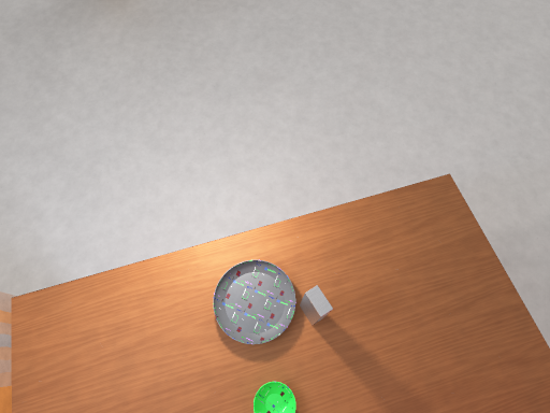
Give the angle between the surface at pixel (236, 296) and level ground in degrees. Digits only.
0
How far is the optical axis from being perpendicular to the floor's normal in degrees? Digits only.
66
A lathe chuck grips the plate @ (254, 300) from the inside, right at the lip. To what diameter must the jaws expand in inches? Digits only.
10
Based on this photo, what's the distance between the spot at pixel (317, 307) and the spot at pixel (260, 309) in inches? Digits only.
10
